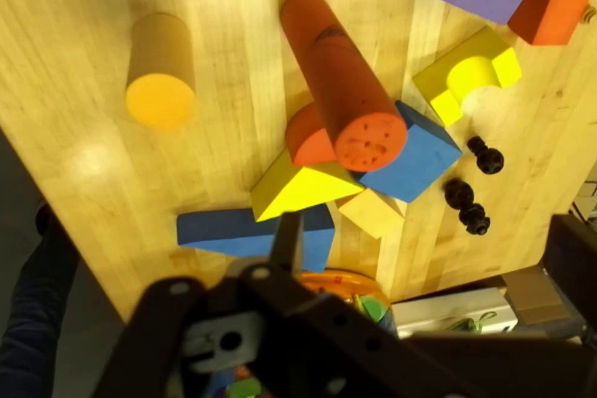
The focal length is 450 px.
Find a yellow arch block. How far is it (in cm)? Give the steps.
Pixel: (441, 69)
Endpoints: (427, 102), (511, 47)
Span in the image = √((511 - 427)² + (102 - 47)²) = 100 px
Real span ≈ 7.7 cm
Depth = focal length · real span / span in the image = 450 · 7.7 / 100 = 34.6 cm
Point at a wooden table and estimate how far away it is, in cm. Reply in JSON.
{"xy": [234, 81], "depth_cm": 34.1}
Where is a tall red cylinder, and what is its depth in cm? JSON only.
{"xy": [344, 81], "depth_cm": 22.3}
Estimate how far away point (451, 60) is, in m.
0.374
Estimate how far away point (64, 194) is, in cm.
36.6
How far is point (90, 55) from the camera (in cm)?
29.8
